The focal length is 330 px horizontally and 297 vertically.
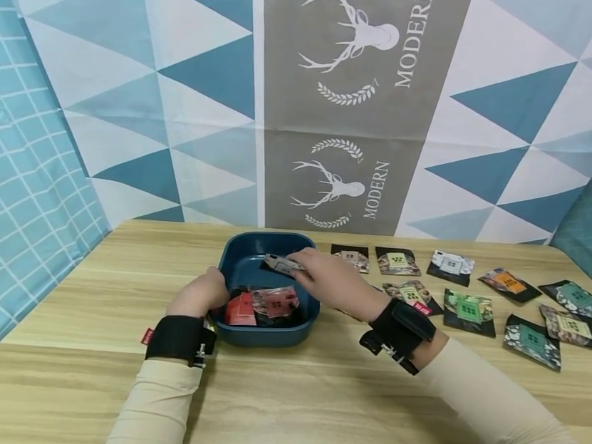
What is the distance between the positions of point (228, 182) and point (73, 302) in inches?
14.20

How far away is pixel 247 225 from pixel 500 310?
0.531 metres

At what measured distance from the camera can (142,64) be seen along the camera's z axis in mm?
564

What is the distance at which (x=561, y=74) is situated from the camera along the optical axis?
0.501 metres

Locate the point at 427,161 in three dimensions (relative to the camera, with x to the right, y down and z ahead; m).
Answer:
(0.253, -0.130, 0.629)

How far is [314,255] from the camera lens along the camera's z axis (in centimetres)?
43.5

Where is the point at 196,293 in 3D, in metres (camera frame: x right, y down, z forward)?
(-0.123, 0.097, 0.413)

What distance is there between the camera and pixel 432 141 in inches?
23.67

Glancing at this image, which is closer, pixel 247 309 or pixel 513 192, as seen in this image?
pixel 247 309

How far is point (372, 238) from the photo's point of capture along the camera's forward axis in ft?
2.425

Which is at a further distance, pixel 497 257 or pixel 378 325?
pixel 497 257

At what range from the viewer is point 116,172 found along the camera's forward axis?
2.234ft

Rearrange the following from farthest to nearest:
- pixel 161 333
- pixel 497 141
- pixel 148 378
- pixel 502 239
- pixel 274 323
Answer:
pixel 502 239 > pixel 497 141 > pixel 274 323 > pixel 161 333 > pixel 148 378

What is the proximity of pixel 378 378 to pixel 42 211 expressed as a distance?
617 mm

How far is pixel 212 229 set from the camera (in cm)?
74.6

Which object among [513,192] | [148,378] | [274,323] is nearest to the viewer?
[148,378]

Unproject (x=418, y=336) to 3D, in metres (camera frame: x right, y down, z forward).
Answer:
(0.130, 0.134, 0.351)

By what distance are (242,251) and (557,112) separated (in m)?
0.599

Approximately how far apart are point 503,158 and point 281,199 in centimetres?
43.9

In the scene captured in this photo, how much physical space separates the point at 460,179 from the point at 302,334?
44.7 centimetres

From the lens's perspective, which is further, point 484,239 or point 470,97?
point 484,239

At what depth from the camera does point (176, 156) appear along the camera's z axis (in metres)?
0.662

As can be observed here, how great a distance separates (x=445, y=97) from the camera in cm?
54.7
